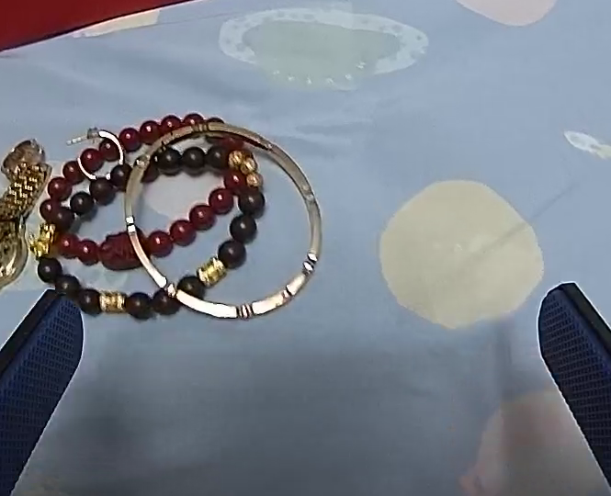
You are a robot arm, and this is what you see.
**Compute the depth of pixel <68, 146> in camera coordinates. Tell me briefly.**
Measured from the camera, pixel <68, 146> is 18.7 cm away.

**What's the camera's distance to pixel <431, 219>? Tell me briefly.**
The range from the camera to pixel <431, 219> is 16.3 cm.

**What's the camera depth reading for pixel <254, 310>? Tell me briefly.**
Measured from the camera, pixel <254, 310> is 15.7 cm away.

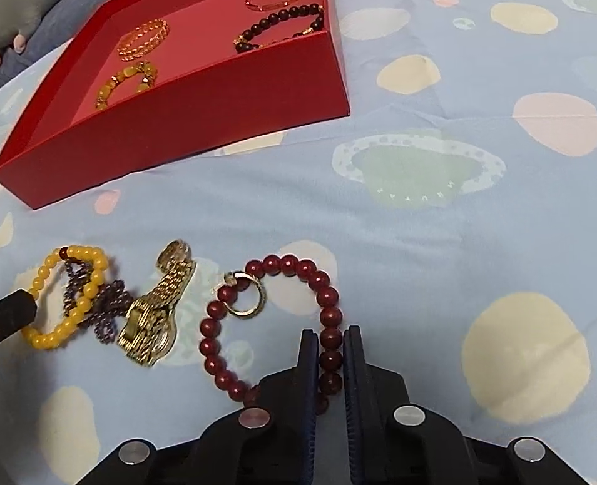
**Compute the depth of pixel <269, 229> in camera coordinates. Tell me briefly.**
Measured from the camera, pixel <269, 229> is 16.5 cm away.

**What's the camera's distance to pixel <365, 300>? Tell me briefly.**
The range from the camera to pixel <365, 300> is 13.7 cm.

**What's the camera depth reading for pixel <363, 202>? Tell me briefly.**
Measured from the camera, pixel <363, 202> is 15.6 cm away.

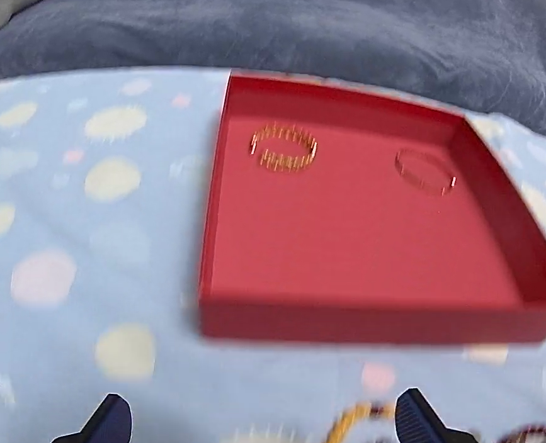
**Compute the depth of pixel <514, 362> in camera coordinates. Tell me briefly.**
Measured from the camera, pixel <514, 362> is 21.2 cm away.

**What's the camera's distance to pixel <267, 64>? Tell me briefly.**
The range from the camera to pixel <267, 64> is 81.5 cm.

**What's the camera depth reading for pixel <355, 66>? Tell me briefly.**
Measured from the camera, pixel <355, 66> is 83.2 cm away.

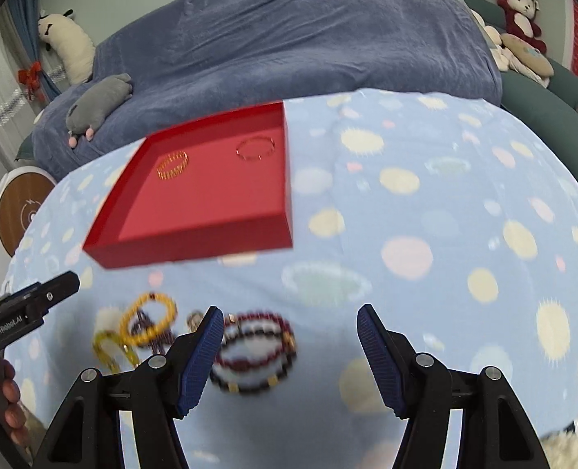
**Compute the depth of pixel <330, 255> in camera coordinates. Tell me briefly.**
Measured from the camera, pixel <330, 255> is 22.1 cm away.

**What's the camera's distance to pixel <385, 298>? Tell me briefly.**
The range from the camera to pixel <385, 298> is 18.8 cm.

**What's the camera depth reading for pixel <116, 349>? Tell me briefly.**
Measured from the camera, pixel <116, 349> is 19.1 cm away.

